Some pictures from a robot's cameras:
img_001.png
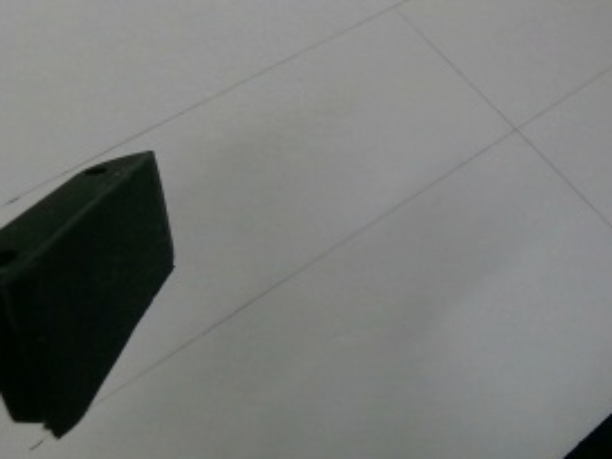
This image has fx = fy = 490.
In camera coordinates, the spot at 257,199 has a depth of 8 inches.
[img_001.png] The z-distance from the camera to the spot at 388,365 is 7 inches.
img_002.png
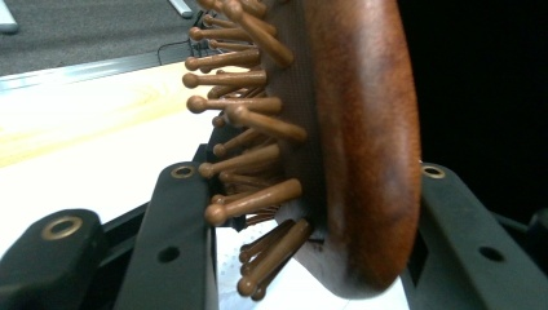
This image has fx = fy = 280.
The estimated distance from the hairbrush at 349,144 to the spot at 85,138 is 13 inches.
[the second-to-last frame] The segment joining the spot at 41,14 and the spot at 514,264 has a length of 10 inches.
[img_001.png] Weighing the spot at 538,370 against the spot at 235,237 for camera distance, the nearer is the spot at 538,370.
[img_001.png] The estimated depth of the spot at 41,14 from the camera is 10 inches.
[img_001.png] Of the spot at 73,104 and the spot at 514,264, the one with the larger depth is the spot at 73,104.
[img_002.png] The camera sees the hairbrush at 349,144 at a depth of 2 inches.
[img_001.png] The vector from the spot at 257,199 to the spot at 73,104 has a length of 4 inches.
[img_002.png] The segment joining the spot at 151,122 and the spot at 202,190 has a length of 12 inches.
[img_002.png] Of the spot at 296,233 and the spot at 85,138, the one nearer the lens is the spot at 296,233.
